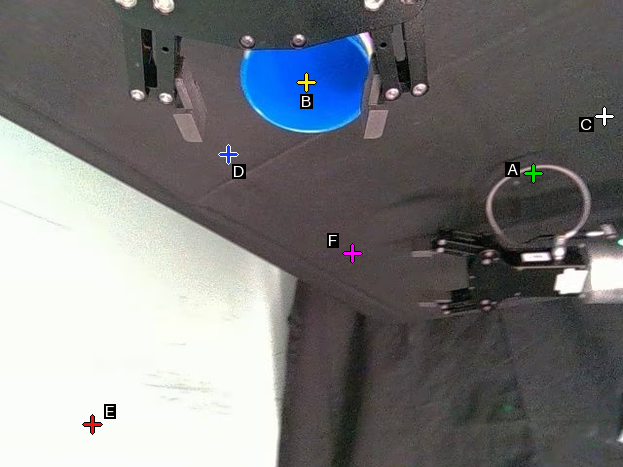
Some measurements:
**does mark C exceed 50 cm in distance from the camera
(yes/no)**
no

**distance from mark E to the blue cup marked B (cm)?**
61.9

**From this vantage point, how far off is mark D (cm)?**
38.7

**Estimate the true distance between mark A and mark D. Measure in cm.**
31.8

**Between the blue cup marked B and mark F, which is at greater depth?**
mark F

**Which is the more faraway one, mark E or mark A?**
mark E

